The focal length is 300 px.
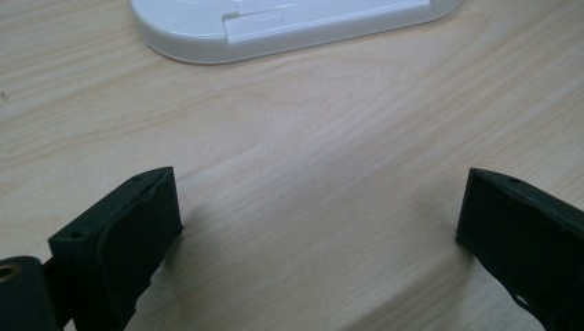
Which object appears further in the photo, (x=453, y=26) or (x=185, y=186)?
(x=453, y=26)

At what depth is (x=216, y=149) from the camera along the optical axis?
0.113m

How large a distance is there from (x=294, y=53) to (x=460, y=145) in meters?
0.079

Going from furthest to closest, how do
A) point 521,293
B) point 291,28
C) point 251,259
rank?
1. point 291,28
2. point 251,259
3. point 521,293

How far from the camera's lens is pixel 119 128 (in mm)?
117

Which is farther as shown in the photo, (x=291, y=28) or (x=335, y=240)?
(x=291, y=28)

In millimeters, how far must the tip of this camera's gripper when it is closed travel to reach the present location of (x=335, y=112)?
31

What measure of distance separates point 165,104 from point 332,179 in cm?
7.4

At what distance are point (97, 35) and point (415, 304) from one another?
0.173 metres

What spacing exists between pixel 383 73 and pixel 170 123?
0.091m

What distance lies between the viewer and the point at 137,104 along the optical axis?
0.123m

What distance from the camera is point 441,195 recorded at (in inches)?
4.11

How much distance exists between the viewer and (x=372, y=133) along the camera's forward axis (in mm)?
116

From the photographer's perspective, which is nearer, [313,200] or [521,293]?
[521,293]

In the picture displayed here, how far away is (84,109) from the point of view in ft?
0.398

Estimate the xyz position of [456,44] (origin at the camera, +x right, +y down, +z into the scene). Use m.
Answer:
(0.076, -0.056, 0.137)

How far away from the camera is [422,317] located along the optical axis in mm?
87

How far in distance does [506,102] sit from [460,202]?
52mm

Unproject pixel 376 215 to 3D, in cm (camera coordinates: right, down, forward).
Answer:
(2.9, 1.7, 10.1)

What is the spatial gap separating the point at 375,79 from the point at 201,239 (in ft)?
0.309

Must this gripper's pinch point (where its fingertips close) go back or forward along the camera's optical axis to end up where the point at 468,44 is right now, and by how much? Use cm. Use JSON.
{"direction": "forward", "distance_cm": 2.4}

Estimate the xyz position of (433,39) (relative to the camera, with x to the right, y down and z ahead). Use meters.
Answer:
(0.066, -0.059, 0.139)

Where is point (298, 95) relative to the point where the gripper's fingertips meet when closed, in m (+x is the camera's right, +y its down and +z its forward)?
(-0.007, -0.036, 0.010)

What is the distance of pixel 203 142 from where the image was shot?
0.374 ft

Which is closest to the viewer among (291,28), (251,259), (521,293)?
(521,293)

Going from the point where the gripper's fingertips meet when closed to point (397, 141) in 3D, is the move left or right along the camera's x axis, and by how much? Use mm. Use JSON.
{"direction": "right", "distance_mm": 31}

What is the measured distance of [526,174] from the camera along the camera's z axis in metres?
0.108
